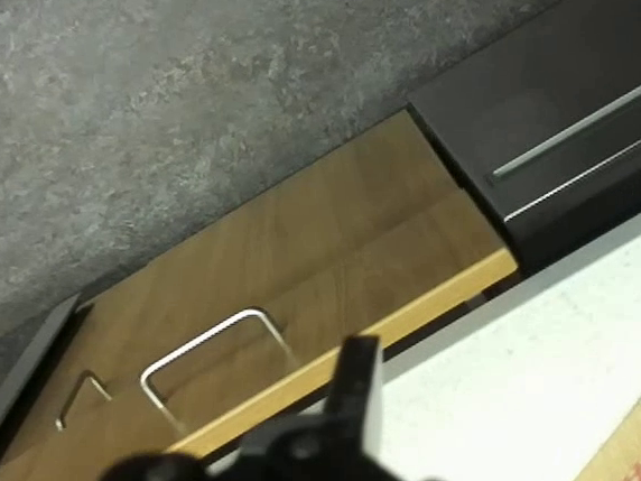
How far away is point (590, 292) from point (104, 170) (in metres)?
1.036

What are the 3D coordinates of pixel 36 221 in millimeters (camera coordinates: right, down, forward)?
(-450, -30, 1406)

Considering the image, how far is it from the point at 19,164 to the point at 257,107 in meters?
0.381

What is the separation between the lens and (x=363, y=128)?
53.28 inches

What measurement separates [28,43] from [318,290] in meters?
0.870

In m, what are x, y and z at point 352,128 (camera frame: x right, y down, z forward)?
(0.055, -0.183, 1.354)

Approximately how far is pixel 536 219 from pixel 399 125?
62.4 centimetres

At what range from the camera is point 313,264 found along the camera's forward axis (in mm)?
818

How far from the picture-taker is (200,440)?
1.833 ft

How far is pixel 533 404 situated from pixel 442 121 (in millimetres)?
469

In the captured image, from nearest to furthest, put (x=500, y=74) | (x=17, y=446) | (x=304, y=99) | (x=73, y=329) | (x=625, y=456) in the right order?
(x=625, y=456) → (x=17, y=446) → (x=500, y=74) → (x=73, y=329) → (x=304, y=99)

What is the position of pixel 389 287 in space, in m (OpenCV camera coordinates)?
(0.048, 0.033, 0.569)

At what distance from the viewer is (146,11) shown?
1302 millimetres

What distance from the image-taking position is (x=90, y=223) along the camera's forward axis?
4.613ft

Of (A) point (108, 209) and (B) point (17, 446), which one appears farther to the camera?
(A) point (108, 209)

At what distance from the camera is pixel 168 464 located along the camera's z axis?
0.368 ft

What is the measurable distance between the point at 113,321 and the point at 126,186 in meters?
0.350

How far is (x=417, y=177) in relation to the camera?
34.25 inches

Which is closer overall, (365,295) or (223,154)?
(365,295)

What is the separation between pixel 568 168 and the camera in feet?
1.836

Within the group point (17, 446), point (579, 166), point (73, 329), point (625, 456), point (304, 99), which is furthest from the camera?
point (304, 99)

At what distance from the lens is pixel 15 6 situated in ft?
4.279

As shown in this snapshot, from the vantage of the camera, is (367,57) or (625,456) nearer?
(625,456)
